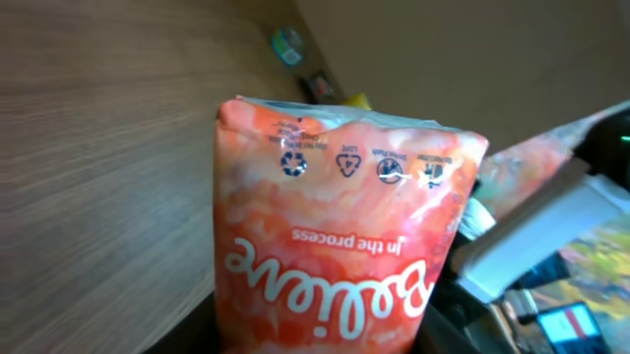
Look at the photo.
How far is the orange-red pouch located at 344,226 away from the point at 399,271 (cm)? 1.6
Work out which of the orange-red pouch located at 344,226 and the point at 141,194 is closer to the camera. orange-red pouch located at 344,226
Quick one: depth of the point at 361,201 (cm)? 6.4
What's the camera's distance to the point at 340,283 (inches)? 2.6
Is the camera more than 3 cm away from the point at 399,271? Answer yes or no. yes
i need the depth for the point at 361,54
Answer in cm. 82.7
